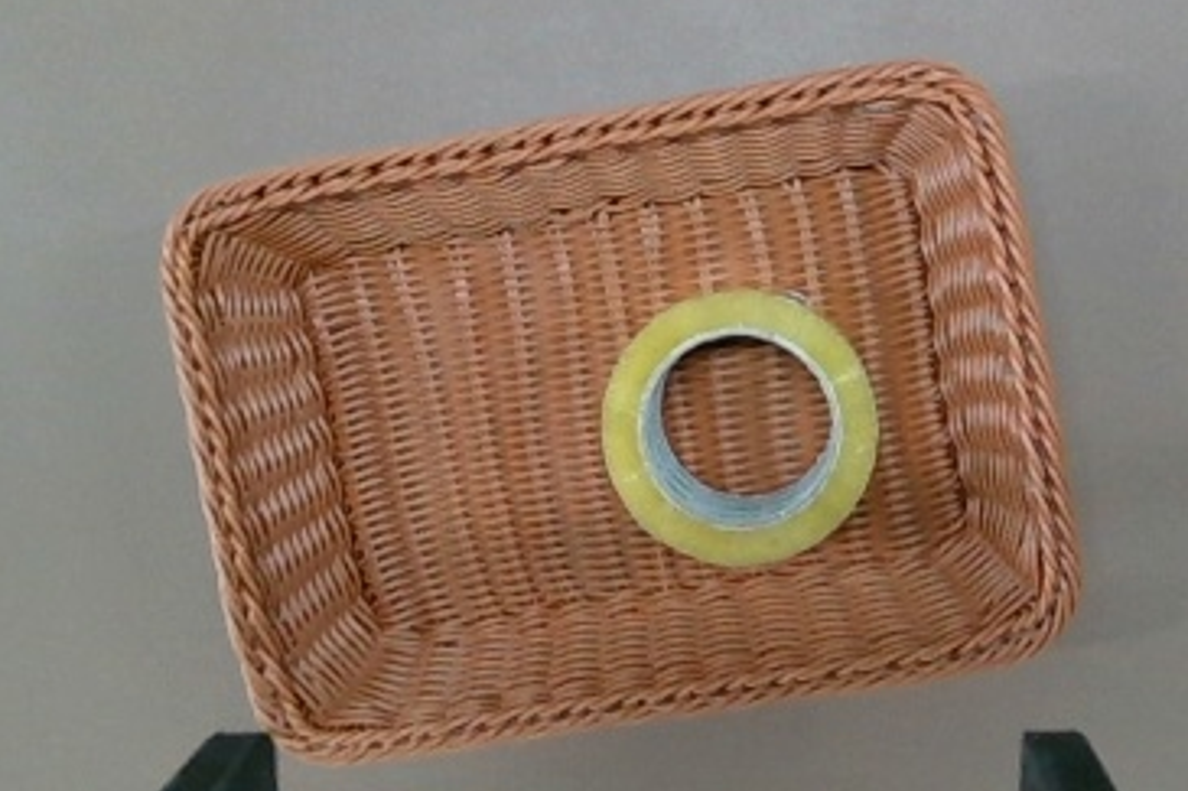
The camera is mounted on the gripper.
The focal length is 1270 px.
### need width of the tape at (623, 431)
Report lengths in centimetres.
About 11.0 cm, judging by the image.

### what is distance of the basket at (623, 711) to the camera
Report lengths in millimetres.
About 514 mm from the camera.

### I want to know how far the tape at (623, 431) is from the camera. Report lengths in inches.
Estimated at 20.1 in.

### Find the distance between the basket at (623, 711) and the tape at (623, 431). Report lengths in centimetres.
That's roughly 11.5 cm.

